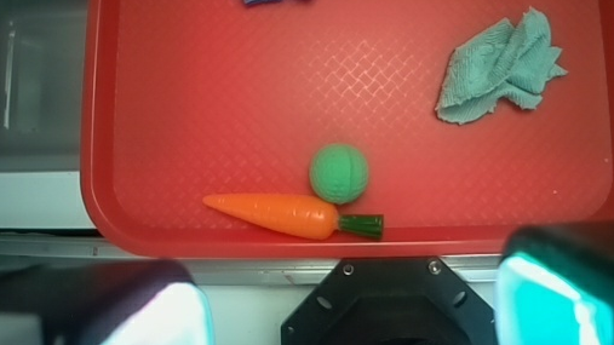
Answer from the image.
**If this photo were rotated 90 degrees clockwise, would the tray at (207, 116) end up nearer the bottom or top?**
top

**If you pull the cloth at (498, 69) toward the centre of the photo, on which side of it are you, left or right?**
left

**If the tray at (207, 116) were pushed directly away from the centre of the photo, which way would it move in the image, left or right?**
left

